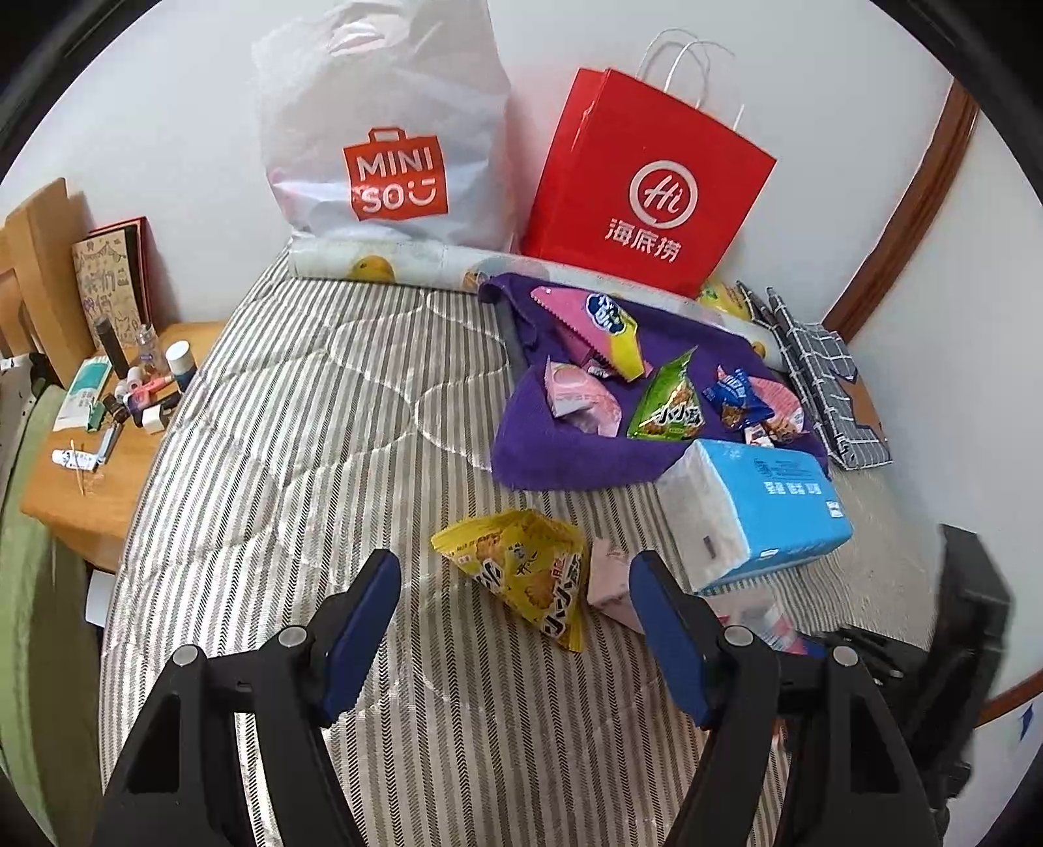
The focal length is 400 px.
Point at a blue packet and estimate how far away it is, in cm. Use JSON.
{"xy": [737, 398], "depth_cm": 34.1}
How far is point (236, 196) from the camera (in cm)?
35.1
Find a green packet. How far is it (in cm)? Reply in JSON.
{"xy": [672, 404], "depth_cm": 28.5}
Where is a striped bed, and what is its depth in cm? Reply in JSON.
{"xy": [294, 470], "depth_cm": 20.9}
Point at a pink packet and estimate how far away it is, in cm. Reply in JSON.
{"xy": [581, 398], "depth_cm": 26.7}
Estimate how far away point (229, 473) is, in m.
0.193
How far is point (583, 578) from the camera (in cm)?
21.2
